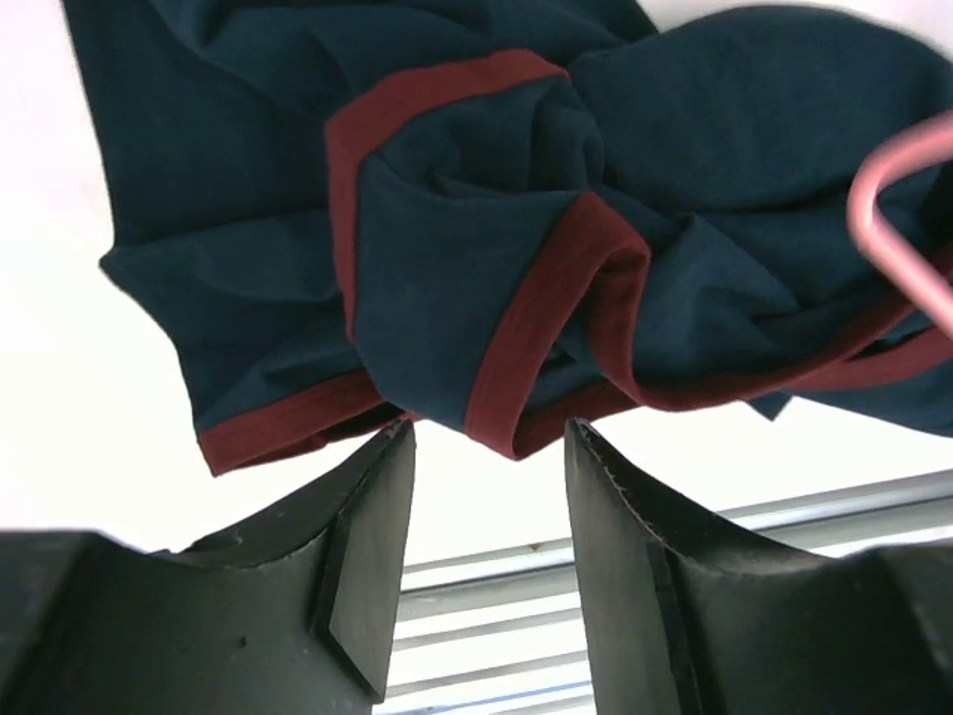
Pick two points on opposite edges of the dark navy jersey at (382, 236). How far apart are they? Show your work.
Real size: about 25.9 cm
Edges: (115, 236), (848, 236)
Size in pixels = 848 - 115 = 733 px
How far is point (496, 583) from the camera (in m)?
0.298
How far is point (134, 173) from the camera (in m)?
0.212
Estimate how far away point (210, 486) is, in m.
0.259
